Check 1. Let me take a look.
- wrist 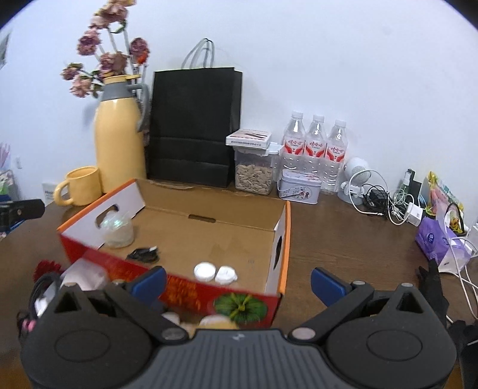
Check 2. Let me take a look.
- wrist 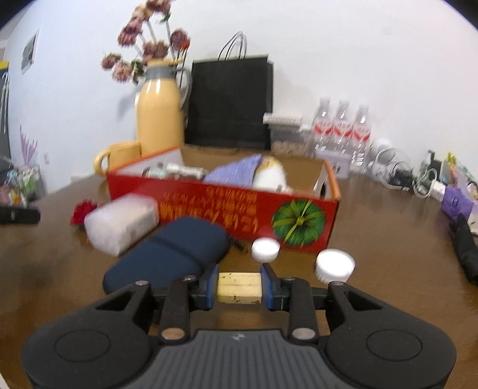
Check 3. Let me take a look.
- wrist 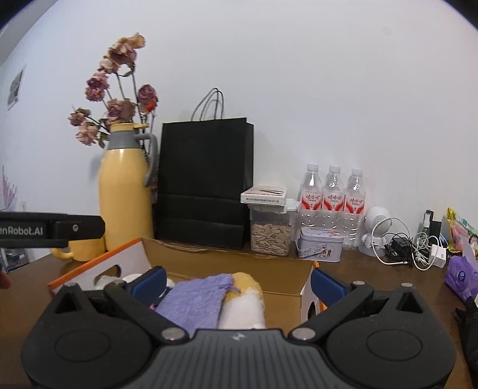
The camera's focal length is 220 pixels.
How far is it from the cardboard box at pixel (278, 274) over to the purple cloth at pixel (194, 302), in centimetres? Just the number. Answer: 15.6
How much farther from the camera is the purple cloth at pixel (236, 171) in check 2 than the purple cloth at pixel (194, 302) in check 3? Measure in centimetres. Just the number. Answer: 9.4
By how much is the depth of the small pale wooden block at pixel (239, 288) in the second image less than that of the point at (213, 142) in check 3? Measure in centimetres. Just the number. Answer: 41.2
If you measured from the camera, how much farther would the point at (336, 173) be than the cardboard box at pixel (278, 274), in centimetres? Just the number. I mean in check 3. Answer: 19.8
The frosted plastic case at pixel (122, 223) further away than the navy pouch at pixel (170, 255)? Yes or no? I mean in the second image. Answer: yes
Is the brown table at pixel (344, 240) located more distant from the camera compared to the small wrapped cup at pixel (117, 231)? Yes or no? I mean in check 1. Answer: yes
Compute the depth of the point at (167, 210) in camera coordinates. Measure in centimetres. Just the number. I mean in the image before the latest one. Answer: 28.4
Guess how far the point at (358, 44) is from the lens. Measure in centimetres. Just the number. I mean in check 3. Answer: 45.3
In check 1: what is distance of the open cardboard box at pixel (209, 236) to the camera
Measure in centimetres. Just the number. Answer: 40.2
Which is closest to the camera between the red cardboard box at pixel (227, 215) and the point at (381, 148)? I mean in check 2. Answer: red cardboard box at pixel (227, 215)
